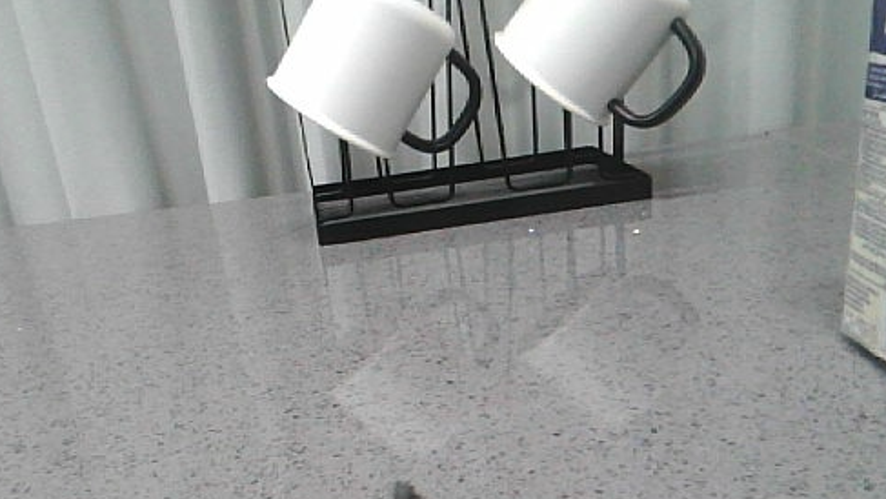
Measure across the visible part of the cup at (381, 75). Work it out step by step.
Physical size ≈ 8.8 cm
Edge pixels: (343, 139), (425, 6)
Size in pixels = √((425 - 343)² + (139 - 6)²) = 156 px
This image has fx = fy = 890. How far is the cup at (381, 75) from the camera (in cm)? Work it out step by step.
Depth = focal length · physical size / size in pixels = 890 · 8.8 / 156 = 50.2 cm
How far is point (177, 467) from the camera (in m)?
0.337
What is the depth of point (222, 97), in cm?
73.0
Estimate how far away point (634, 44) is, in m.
0.533
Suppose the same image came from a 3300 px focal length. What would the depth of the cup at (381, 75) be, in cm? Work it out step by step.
Depth = focal length · physical size / size in pixels = 3300 · 8.8 / 156 = 186.2 cm
